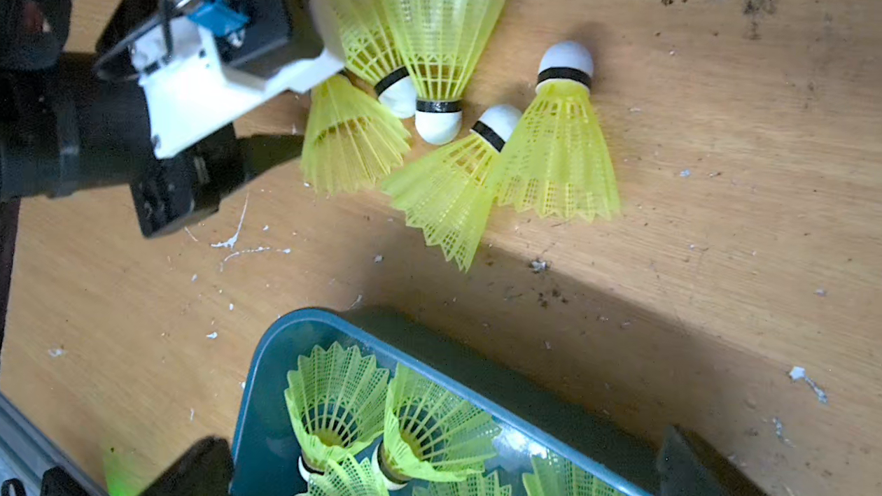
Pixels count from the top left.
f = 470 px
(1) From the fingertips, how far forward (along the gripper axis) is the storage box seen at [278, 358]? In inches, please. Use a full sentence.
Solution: Ignoring sideways offset, the storage box seen at [278, 358] is ahead of the fingertips along the approach axis by 5.3 in.
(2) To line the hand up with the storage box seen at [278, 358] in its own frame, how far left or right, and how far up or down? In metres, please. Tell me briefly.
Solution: Go 0.086 m to the left and 0.106 m down.
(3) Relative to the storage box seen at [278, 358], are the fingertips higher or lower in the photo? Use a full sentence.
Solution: In the photo, the fingertips appear lower than the storage box seen at [278, 358].
